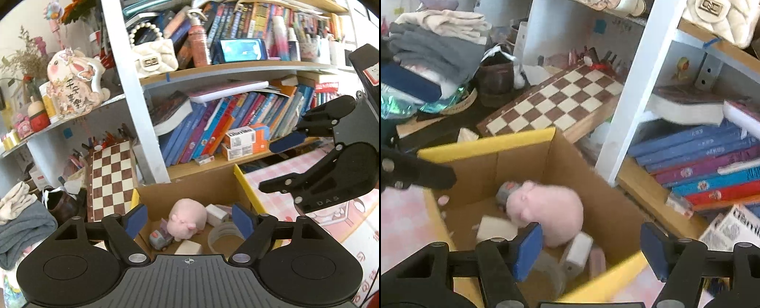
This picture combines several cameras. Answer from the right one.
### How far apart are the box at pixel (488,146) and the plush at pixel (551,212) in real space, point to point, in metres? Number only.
0.123

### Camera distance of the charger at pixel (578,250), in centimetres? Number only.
33.5

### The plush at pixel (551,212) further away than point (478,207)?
No.

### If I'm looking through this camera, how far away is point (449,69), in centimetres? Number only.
48.5

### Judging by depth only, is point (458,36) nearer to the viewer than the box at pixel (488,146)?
No.

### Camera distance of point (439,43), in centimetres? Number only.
45.5

